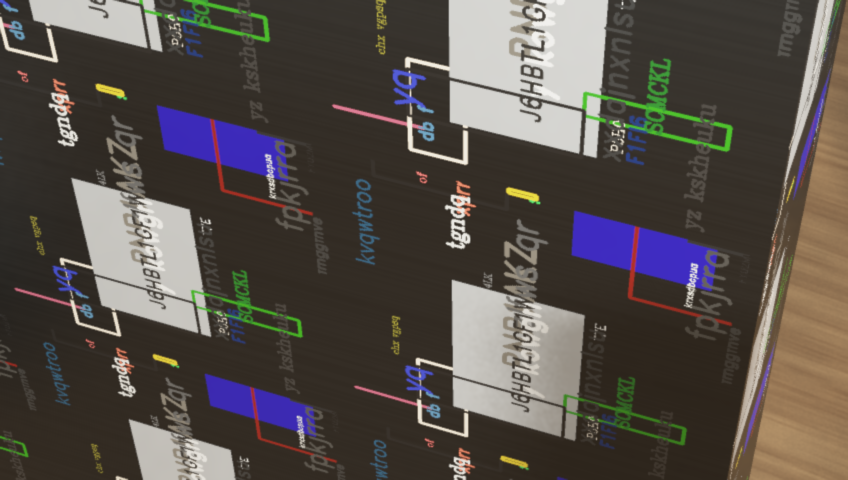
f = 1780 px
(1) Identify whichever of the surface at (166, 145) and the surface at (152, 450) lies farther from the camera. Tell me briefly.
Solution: That would be the surface at (152, 450).
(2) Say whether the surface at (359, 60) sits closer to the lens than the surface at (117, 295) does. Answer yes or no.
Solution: yes
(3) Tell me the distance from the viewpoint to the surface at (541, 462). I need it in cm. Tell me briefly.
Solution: The camera is 33.9 centimetres from the surface at (541, 462).
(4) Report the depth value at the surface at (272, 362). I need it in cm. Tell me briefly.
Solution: It's about 34.7 centimetres away.
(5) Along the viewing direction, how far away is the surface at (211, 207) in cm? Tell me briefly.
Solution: About 31.9 centimetres.
